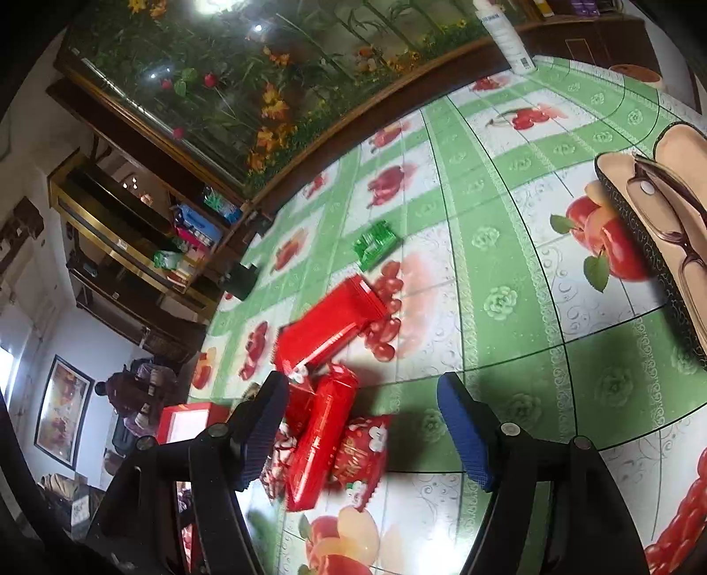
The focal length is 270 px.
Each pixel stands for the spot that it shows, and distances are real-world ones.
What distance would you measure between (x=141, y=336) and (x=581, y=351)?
5.14 metres

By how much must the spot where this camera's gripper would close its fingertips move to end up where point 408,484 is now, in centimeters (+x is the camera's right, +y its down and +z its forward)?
(2.6, 6.6, 0.0)

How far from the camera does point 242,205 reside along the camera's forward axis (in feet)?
4.39

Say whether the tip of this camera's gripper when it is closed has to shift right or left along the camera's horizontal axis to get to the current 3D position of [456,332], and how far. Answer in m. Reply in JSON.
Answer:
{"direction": "right", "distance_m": 0.059}

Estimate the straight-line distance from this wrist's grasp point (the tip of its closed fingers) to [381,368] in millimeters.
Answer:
61

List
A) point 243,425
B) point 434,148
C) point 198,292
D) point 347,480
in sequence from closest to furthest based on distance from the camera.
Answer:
point 243,425
point 347,480
point 434,148
point 198,292

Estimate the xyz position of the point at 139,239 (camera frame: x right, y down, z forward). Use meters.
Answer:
(-1.808, -0.533, 1.632)

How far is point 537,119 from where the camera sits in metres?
0.20

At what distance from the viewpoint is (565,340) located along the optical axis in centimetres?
11.2

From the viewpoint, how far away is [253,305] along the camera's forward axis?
0.43m

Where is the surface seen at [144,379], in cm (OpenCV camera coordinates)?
(-262.0, 90.2, 242.5)

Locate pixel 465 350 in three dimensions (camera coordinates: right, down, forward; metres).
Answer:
(0.063, 0.027, 0.153)

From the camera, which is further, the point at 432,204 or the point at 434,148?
the point at 434,148

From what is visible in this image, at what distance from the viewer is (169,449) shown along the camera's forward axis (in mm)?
62

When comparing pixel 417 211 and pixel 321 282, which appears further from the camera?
pixel 321 282

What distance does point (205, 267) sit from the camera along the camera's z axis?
5.280 ft

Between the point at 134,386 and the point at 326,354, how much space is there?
340.5 centimetres

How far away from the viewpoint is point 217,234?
1576mm

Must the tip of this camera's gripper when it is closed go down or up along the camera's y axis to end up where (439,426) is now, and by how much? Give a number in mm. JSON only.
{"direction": "down", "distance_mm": 32}

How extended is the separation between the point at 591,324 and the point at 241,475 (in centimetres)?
16.5

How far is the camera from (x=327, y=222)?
392mm

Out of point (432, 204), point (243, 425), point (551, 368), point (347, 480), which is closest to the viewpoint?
point (243, 425)

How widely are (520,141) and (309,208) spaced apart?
38.9 cm

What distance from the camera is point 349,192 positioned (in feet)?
1.32

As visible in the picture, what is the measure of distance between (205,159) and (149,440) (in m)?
1.64

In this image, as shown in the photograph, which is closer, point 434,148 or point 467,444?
point 467,444

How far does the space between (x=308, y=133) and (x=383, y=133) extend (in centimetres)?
85.9
